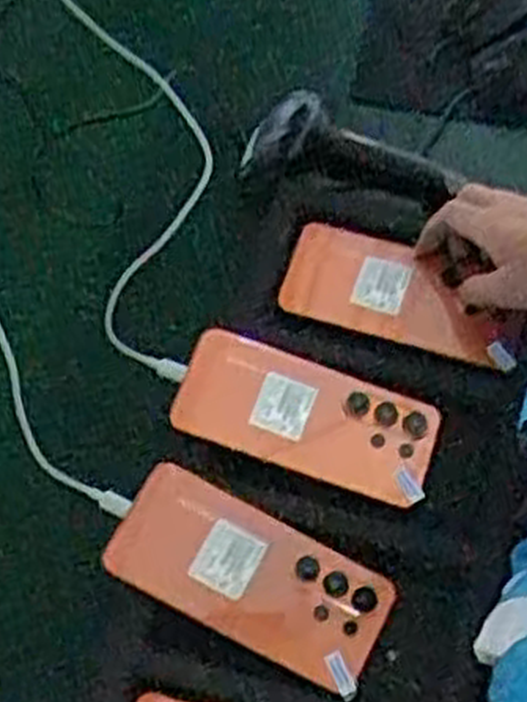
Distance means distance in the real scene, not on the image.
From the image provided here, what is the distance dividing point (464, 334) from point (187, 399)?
204mm

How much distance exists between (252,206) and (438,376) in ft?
0.669

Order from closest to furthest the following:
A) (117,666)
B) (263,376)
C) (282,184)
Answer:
(117,666), (263,376), (282,184)

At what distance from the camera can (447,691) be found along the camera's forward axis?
0.602m

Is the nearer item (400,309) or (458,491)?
(458,491)

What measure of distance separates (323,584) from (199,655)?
0.086 m

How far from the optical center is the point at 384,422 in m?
0.685

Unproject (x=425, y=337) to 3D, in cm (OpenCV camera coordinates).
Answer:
(11.4, -0.9, 73.3)

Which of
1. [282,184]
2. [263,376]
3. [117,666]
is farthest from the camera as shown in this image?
[282,184]

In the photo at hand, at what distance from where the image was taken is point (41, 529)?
0.614 metres

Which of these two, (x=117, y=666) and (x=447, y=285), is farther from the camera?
(x=447, y=285)

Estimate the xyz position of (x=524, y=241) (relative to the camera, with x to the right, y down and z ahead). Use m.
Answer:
(0.169, -0.070, 0.674)

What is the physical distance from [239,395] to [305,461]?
2.38 inches

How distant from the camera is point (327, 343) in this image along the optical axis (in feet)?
2.353

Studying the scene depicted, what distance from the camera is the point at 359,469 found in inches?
26.54

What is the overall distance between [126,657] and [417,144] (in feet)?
1.523

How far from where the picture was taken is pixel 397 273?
0.743 m

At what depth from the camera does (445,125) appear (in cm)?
86.1

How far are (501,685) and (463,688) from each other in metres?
0.051

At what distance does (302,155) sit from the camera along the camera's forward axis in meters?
0.805

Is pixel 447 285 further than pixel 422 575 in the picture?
Yes

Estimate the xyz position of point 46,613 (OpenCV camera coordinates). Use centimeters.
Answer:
(-12.6, 15.2, 60.3)

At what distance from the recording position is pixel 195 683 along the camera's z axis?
0.613 metres
